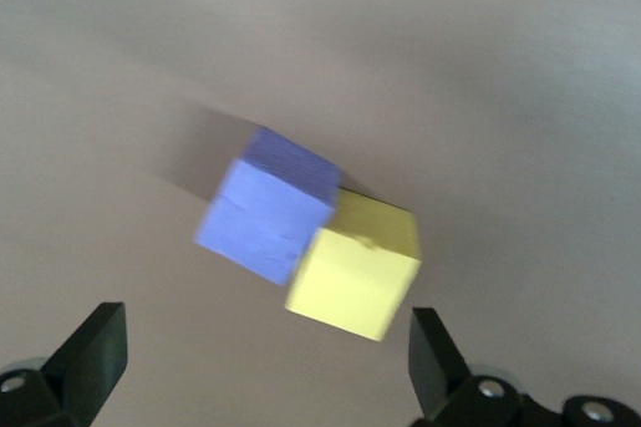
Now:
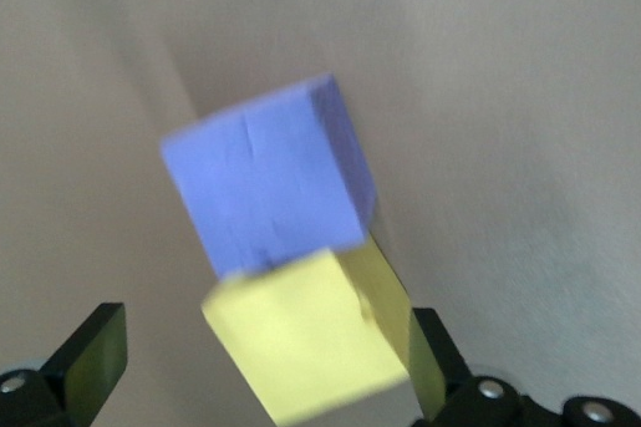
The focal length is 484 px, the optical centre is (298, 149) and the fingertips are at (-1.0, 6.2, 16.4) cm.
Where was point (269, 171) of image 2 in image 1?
[258, 211]
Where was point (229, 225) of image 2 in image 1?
[262, 254]
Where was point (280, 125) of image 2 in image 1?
[245, 185]
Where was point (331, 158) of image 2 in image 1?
[285, 184]
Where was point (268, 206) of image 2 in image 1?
[272, 228]
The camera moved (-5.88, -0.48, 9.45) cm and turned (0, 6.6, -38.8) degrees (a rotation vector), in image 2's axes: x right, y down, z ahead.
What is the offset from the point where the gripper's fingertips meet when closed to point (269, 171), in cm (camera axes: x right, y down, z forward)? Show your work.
In image 1: (258, 211)
Lens distortion: small
Without the rotation = (258, 211) rotated by (0, -6.6, 38.8) degrees = (174, 154)
Parallax in x = 174 - 269 = -95 px
Pixels from centre = 174 - 298 = -124 px
Depth = (focal length * move right - pixels from centre * move ahead) / parallax = (484 * (-5.88) - (-124) * 9.45) / (-95) = (-2845.92 - (-1171.8)) / (-95) = -1674.12 / (-95) = 17.6 cm
Right of the camera = (x - centre x) * depth / focal length = (269 - 298) * 17.6 / 484 = -1.1 cm
Down from the camera = (y - centre y) * depth / focal length = (171 - 149) * 17.6 / 484 = 0.8 cm
From the fingertips = (right, down, depth) - fingertips = (-1.1, 0.8, 17.6) - (-1.0, 6.2, 16.4) = (-0.1, -5.4, 1.2) cm
If I closed now, would that point be between the fingertips? no
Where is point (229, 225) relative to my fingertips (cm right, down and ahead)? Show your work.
In image 1: (262, 254)
Lens distortion: small
Without the rotation = (262, 254) rotated by (0, -6.6, 38.8) degrees = (150, 191)
Parallax in x = 150 - 229 = -79 px
Pixels from centre = 150 - 298 = -148 px
Depth = (focal length * move right - pixels from centre * move ahead) / parallax = (484 * (-5.88) - (-148) * 9.45) / (-79) = (-2845.92 - (-1398.6)) / (-79) = -1447.32 / (-79) = 18.3 cm
Right of the camera = (x - centre x) * depth / focal length = (229 - 298) * 18.3 / 484 = -2.6 cm
Down from the camera = (y - centre y) * depth / focal length = (225 - 149) * 18.3 / 484 = 2.9 cm
From the fingertips = (right, down, depth) - fingertips = (-2.6, 2.9, 18.3) - (-1.0, 6.2, 16.4) = (-1.6, -3.3, 1.9) cm
If I closed now, would that point be between the fingertips? no
